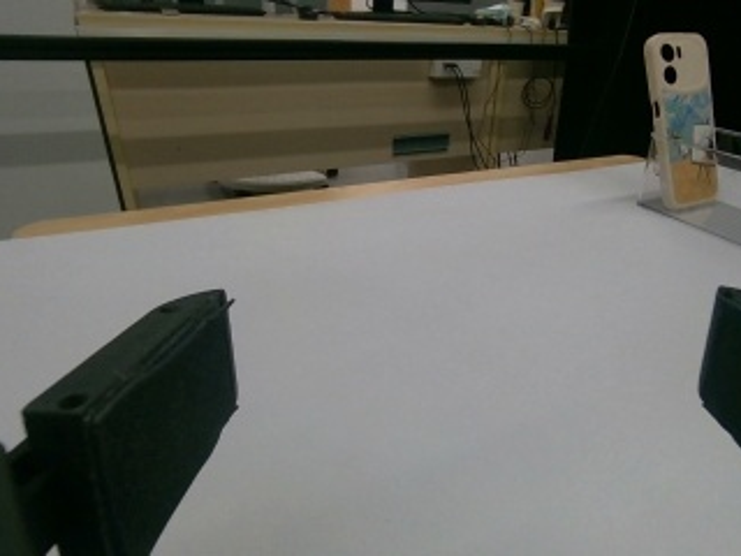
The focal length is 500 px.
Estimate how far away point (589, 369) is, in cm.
27.5
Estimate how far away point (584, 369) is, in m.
0.275
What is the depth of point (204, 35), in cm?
124.2
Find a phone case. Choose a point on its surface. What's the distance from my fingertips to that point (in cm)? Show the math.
Where the fingertips would meet: pixel (456, 311), depth ≈ 11.4 cm
Phone case: pixel (677, 52), depth ≈ 48.7 cm
Forward = object depth - fingertip depth = 48.7 - 11.4 = 37.3 cm
Right of the fingertips ≈ 24.8 cm
Down from the fingertips ≈ -22.8 cm
Straight-line distance = sqrt(forward^2 + right^2 + down^2) = sqrt(37.3^2 + 24.8^2 + (-22.8)^2) = 50.3 cm
